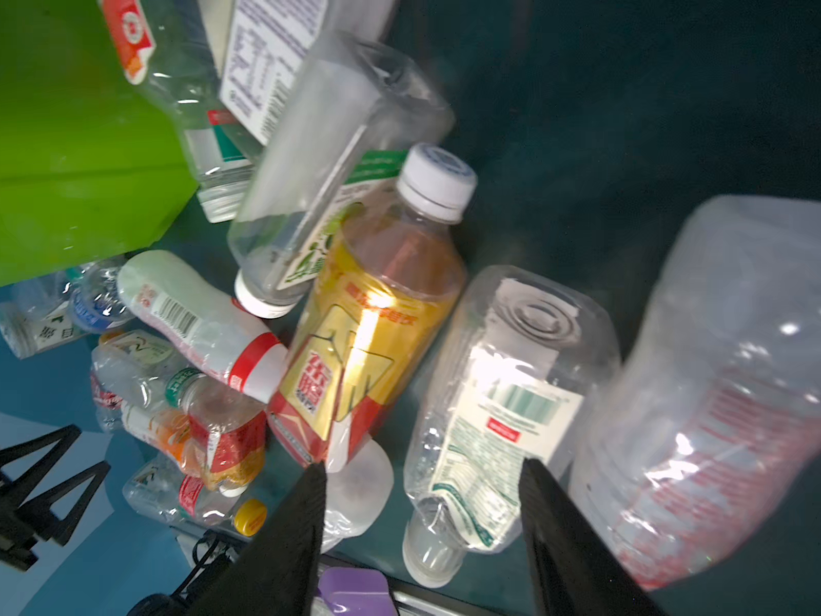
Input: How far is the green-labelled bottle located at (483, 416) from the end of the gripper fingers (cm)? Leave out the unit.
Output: 4.9
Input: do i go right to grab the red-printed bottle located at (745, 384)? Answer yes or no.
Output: yes
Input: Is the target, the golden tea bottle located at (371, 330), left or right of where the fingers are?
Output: left
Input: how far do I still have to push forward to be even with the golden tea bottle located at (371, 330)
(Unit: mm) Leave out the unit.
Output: 65
